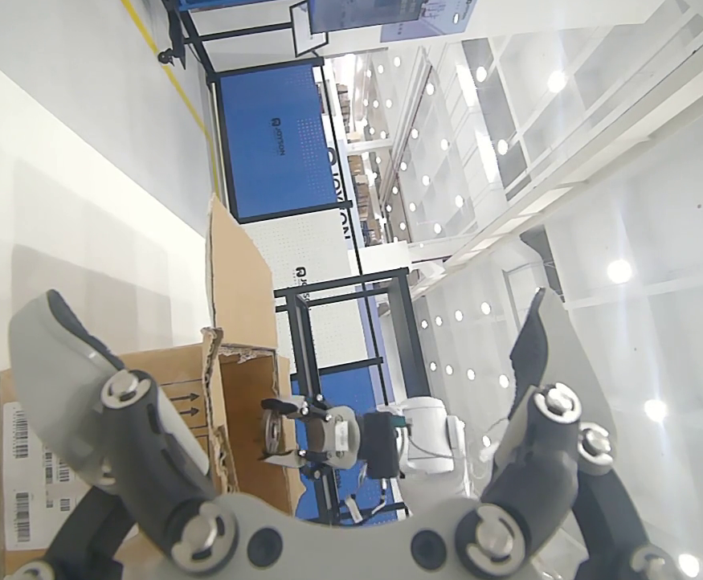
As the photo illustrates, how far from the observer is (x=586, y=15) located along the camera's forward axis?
371.3 cm

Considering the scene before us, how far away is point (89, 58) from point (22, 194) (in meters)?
1.790

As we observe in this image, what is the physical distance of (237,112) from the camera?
3.631 meters

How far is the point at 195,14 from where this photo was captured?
301.0cm

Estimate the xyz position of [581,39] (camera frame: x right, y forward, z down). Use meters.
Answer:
(2.775, 4.381, -3.013)

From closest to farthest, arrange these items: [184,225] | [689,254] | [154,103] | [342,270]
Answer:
[184,225] < [154,103] < [342,270] < [689,254]

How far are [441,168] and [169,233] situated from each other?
570.6cm

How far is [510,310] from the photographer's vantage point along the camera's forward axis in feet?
18.985

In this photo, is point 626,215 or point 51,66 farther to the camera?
point 626,215

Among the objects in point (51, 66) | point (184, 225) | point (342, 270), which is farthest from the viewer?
point (342, 270)

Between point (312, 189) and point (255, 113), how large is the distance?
968mm

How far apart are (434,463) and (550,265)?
19.223ft

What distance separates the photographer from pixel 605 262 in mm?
5148

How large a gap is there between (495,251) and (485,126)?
6.180ft

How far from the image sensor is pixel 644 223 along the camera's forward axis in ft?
16.024

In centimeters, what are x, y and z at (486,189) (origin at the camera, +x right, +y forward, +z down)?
(195.0, 549.1, -144.4)

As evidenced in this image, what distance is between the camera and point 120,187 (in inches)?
19.12

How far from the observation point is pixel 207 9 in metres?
2.926

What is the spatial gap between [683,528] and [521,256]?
391.0cm

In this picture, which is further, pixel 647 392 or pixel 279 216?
pixel 647 392

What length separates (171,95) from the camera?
8.438 feet

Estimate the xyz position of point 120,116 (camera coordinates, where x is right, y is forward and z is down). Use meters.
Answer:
(-1.133, 1.804, -0.846)

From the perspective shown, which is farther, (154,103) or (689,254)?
(689,254)
